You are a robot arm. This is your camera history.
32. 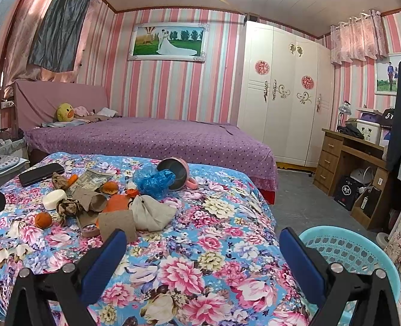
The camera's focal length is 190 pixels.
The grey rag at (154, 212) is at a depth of 0.31 m.
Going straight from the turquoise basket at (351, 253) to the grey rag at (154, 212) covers 0.44 m.
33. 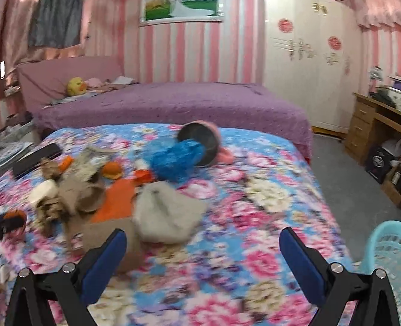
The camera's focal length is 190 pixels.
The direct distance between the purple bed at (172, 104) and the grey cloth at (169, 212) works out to 0.90 m.
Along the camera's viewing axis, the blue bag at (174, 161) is 0.25 m out.
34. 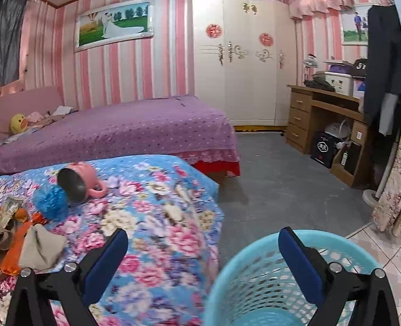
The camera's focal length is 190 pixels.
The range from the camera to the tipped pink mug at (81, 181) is 0.29 m.
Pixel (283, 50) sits 2.17 m from the camera.
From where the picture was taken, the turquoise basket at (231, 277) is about 0.18 m away.
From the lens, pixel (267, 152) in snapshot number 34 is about 1.88 m away.
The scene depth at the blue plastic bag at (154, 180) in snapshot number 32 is 0.37 m.
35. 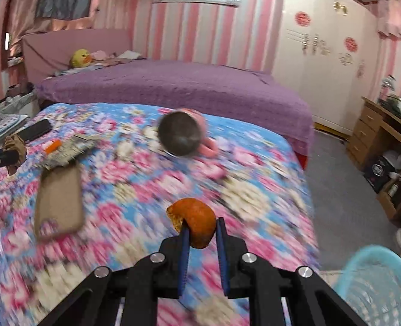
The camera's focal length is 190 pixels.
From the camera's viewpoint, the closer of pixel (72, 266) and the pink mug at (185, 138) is pixel (72, 266).
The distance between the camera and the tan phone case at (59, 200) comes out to 0.19 m.
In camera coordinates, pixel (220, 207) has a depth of 0.22 m.
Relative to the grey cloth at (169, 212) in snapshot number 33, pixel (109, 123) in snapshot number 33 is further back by 0.84 m.
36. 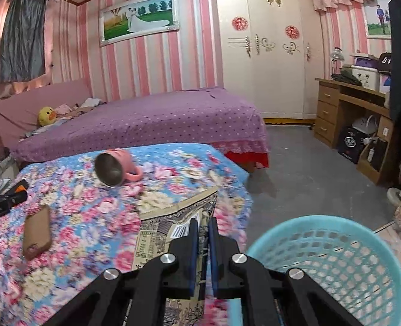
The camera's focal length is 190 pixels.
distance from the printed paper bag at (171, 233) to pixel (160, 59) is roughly 3.03 m
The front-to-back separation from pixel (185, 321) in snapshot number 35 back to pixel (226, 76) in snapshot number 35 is 1.16 m.
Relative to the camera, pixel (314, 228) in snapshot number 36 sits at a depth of 0.23 m.
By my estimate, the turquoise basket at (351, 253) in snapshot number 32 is 0.27 m from the camera.
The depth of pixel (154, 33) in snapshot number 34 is 2.31 m.
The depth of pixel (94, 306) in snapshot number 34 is 0.13 m.
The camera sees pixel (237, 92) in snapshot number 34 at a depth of 2.34 m.
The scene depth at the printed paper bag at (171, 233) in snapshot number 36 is 0.13 m.
